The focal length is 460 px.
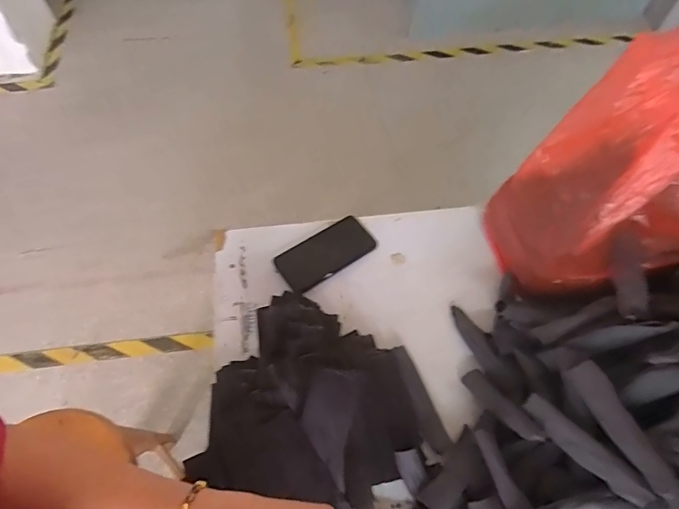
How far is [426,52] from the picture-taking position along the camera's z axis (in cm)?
245.2

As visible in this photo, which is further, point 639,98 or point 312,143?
point 312,143

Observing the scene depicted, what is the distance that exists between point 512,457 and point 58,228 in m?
1.79

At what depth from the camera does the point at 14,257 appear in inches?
65.00

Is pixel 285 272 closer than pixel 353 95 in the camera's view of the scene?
Yes

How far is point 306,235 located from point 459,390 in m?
0.34

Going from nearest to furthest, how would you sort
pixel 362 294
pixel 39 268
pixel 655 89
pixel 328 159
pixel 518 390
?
pixel 655 89, pixel 518 390, pixel 362 294, pixel 39 268, pixel 328 159

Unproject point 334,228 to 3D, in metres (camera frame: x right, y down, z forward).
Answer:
(-0.010, -0.045, 0.778)

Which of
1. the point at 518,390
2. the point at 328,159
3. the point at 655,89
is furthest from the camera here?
the point at 328,159

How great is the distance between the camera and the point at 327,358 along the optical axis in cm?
60.8

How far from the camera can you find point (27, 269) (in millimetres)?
1626

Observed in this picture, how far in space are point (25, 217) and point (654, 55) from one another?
200.8 centimetres

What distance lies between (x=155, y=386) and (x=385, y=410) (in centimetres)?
104.5

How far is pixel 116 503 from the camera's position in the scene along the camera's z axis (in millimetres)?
337

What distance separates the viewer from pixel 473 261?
2.523 ft

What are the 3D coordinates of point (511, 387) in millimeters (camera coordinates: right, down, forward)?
(237, 185, 640)

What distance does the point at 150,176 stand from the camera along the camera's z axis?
209.5cm

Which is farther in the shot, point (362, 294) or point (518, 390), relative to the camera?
point (362, 294)

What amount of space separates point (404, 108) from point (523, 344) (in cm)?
175.5

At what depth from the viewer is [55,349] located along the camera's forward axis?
146.7 centimetres

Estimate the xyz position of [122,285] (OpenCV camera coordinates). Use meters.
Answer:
(-0.766, 0.110, 1.587)

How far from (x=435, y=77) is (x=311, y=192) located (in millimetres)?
845

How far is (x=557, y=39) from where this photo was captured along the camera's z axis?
95.56 inches
